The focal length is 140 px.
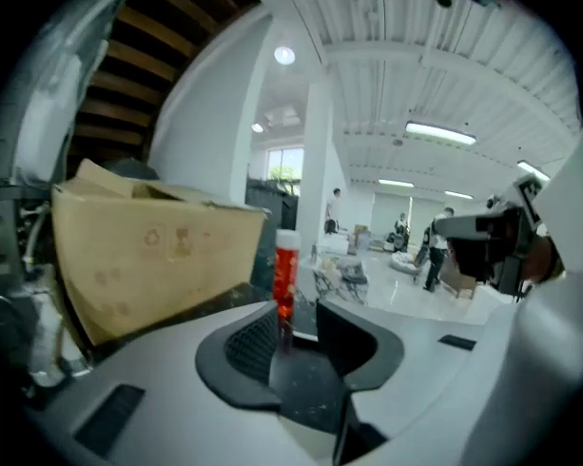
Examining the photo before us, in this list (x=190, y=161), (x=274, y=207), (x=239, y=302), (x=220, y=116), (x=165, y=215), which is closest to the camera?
(x=165, y=215)

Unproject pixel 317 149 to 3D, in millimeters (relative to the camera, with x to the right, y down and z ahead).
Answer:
(256, -841, 1314)

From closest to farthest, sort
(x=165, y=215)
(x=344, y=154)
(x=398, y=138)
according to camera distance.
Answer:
(x=165, y=215)
(x=398, y=138)
(x=344, y=154)

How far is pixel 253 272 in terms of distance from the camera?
1.026 meters

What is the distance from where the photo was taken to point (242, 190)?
2.311 ft

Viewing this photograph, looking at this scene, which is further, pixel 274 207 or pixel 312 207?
pixel 312 207

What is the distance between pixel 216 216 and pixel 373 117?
3.027m

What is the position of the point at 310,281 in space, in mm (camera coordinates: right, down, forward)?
(114, 296, 832)

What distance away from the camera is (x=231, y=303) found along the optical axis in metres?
0.379

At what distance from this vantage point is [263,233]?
42.92 inches

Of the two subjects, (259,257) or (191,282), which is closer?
(191,282)

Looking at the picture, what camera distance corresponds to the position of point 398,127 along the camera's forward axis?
1953 millimetres

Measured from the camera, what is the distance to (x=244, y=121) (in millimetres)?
615

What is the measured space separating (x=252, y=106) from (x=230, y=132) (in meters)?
0.210

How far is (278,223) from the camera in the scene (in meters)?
1.278

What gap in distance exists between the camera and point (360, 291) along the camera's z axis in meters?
0.701

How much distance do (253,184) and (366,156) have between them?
389.8 centimetres

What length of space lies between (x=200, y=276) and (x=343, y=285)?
2.266 feet

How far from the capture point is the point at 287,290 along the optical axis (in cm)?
34.0

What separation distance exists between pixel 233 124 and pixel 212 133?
0.580 feet

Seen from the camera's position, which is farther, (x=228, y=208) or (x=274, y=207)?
(x=274, y=207)

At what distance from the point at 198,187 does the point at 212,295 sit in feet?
2.172

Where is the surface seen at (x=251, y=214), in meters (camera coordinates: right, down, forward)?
(-0.128, -0.060, 0.448)
